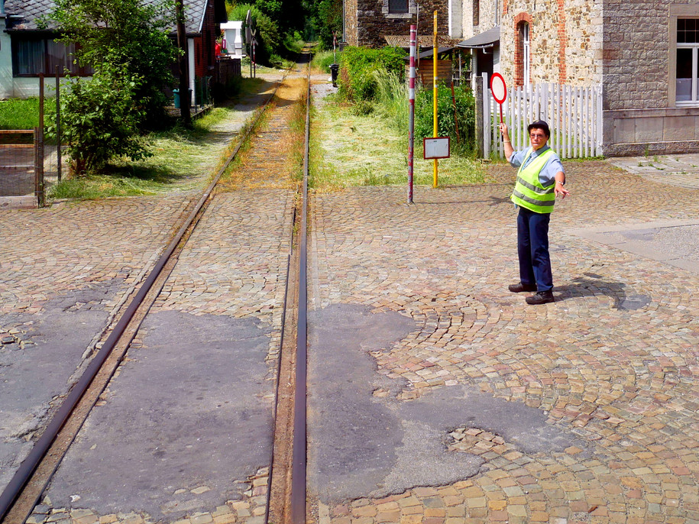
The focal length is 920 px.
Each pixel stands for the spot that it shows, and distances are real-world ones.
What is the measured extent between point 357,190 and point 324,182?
1.03 m

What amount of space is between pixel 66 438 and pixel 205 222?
7.34m

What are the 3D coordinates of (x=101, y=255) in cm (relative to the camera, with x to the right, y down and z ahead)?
(-287, -7, 1050)

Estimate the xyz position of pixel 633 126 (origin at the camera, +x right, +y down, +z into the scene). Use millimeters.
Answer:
(5816, -2780, 18972)

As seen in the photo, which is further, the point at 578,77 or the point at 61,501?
the point at 578,77

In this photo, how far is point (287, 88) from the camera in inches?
1693

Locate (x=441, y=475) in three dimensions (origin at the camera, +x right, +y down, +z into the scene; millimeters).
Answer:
(486, 1126, 4867)

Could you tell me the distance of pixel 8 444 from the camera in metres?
5.38

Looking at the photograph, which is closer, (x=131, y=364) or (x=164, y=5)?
(x=131, y=364)

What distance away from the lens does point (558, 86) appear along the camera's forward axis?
61.5 feet

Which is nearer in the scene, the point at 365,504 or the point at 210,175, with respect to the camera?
the point at 365,504

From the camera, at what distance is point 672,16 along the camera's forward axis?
18.9 meters

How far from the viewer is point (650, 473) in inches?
190

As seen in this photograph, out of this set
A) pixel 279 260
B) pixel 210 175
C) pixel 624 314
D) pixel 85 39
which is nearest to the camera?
pixel 624 314

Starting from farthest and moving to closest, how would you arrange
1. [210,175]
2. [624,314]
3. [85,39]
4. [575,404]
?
1. [85,39]
2. [210,175]
3. [624,314]
4. [575,404]

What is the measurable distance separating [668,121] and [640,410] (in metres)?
14.8

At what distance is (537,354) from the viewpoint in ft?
22.4

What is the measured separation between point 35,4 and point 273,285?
92.1 ft

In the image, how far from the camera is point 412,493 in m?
4.66

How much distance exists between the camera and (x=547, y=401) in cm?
590

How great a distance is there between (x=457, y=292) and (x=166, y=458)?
4109 millimetres

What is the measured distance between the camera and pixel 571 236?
1111 centimetres

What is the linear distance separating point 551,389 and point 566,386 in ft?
0.36
